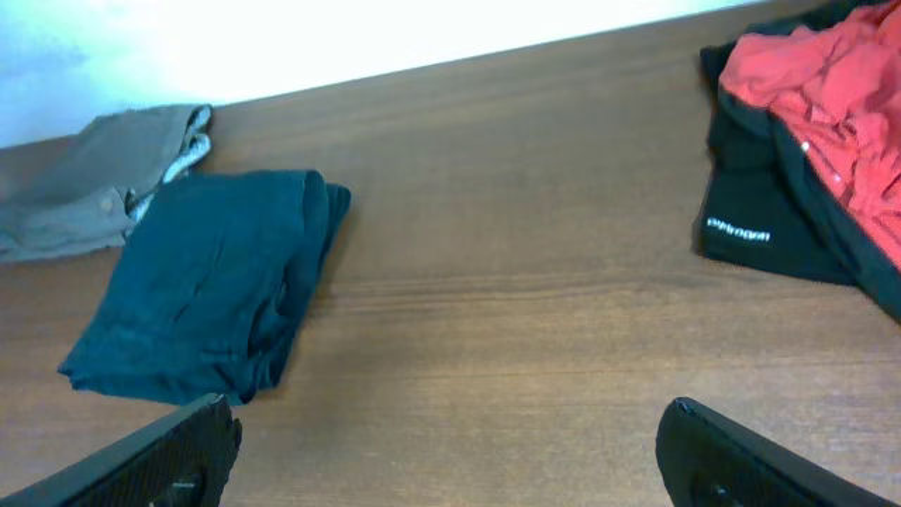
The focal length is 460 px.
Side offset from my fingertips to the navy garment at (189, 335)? Just about 25.7 centimeters to the left.
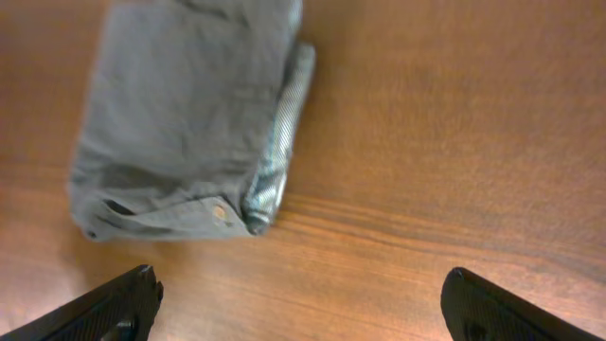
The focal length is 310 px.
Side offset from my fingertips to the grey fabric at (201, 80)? Just about 10.2 centimeters to the left.
